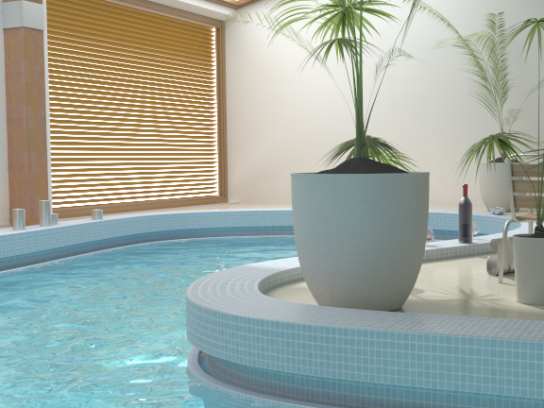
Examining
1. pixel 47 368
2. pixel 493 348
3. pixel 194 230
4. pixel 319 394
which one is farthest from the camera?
pixel 194 230

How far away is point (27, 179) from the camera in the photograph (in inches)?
373

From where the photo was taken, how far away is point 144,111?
41.1ft

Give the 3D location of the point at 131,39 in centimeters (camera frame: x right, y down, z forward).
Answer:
(-202, -238, 1230)

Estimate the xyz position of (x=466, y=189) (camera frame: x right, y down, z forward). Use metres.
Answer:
(1.44, -0.11, 6.12)

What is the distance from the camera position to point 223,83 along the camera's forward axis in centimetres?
1391

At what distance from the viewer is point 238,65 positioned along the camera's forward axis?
1386cm

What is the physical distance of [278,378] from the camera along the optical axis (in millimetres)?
3455

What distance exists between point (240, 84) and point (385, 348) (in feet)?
36.4

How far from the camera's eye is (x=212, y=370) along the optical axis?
3892mm

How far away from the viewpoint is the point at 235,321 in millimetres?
3469

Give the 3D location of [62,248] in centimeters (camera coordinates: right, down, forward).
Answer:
(-211, 46, 866)

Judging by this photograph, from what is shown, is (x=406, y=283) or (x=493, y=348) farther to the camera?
(x=406, y=283)

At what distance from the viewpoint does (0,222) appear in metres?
9.52

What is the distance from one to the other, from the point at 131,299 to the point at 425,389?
323 centimetres

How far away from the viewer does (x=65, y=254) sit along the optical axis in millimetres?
8713

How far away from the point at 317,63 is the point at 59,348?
30.8ft

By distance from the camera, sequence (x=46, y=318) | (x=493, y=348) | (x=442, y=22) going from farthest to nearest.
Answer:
(x=442, y=22) → (x=46, y=318) → (x=493, y=348)

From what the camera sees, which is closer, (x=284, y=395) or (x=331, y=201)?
(x=284, y=395)

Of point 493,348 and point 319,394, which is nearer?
point 493,348

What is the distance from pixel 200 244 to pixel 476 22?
5.29 meters

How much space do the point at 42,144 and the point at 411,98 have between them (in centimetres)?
552

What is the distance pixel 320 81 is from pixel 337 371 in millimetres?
10312
